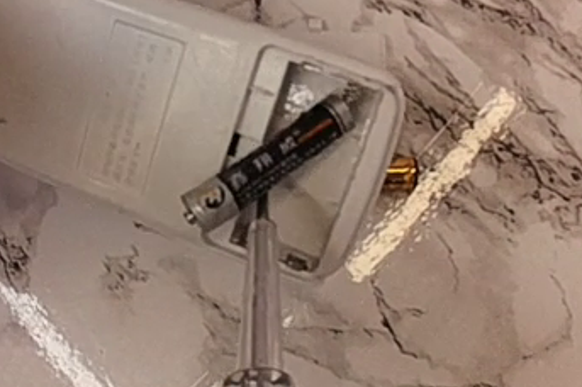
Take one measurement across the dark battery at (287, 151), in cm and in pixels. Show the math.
Actual size ≈ 4.3 cm
Edges: (187, 220), (350, 109)
Apparent size = √((350 - 187)² + (220 - 109)²) = 197 px
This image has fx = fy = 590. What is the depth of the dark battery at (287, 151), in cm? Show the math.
Distance = focal length · actual size / apparent size = 590 · 4.3 / 197 = 12.9 cm
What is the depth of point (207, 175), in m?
0.132
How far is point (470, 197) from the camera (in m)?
0.179
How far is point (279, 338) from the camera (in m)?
0.100
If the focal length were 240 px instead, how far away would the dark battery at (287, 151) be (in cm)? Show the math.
Distance = focal length · actual size / apparent size = 240 · 4.3 / 197 = 5.2 cm
